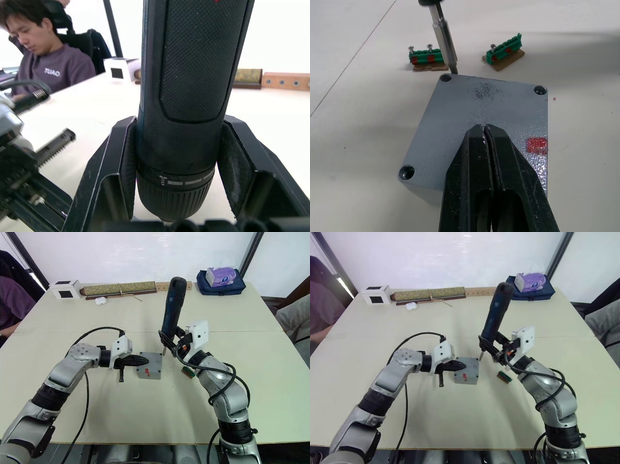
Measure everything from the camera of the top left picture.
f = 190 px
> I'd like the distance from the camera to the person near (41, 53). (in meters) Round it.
0.93 m
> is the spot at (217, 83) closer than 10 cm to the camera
yep
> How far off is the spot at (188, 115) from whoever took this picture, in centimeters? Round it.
7 cm
